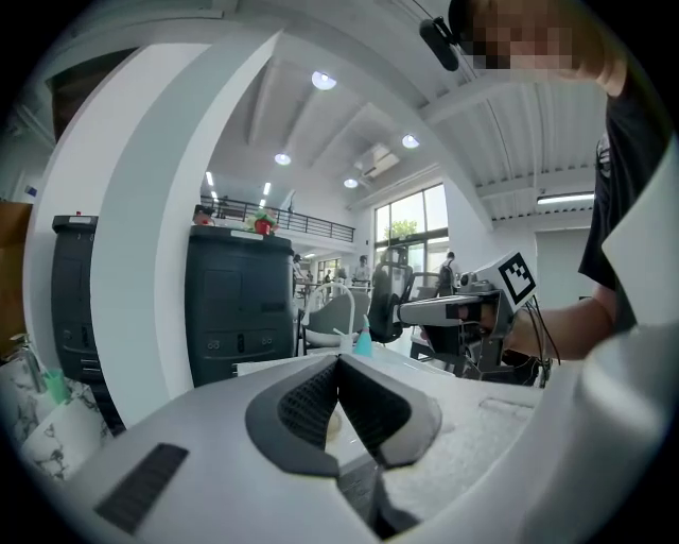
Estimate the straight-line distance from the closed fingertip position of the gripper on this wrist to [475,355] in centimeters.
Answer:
19.7

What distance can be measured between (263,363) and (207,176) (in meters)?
6.685

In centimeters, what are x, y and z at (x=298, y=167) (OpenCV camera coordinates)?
(-152.4, -412.2, 549.9)

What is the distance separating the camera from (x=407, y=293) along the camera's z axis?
5.202ft

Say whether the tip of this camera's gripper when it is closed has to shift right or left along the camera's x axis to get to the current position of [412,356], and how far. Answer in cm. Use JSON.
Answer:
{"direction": "right", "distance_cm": 55.1}

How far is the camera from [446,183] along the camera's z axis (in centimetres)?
418.9

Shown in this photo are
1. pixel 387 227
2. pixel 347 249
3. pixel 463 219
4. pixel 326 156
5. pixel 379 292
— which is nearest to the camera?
pixel 379 292

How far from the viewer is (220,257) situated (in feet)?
1.903

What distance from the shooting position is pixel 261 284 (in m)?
0.687

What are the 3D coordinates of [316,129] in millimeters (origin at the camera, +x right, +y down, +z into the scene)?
(-657, -4496, 3988)

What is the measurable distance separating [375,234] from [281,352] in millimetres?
7327

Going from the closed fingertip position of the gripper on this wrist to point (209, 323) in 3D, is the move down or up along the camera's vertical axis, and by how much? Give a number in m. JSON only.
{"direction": "down", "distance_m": 0.156}

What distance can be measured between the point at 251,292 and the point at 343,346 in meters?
0.475

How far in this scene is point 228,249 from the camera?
23.61 inches

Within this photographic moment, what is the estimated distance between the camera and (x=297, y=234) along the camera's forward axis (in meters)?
6.566

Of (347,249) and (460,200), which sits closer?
(460,200)

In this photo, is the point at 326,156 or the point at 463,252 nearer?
the point at 463,252

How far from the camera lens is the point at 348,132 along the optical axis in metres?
4.081

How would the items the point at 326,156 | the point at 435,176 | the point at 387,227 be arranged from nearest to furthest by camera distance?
the point at 435,176, the point at 326,156, the point at 387,227

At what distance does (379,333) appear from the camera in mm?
1374

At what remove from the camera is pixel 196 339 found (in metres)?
0.501

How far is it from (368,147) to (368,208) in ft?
9.935

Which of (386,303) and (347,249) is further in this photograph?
(347,249)

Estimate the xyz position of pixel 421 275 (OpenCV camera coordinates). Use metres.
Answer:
(0.907, 0.031, 1.612)

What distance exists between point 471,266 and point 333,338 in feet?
14.671

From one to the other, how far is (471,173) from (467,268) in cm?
273.9

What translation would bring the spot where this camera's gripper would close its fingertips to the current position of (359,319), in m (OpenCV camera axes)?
(0.126, 0.238, 0.867)
